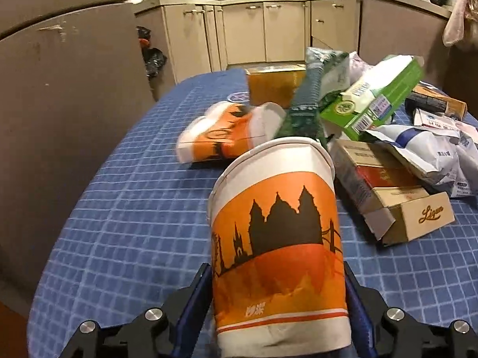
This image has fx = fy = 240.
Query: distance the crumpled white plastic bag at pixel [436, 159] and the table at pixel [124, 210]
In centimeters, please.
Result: 25 centimeters.
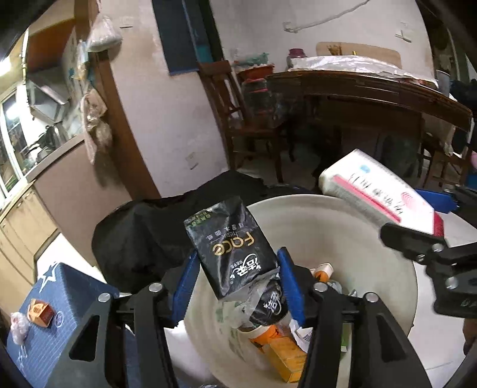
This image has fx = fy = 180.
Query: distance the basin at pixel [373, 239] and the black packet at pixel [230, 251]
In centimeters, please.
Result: 20 centimeters.
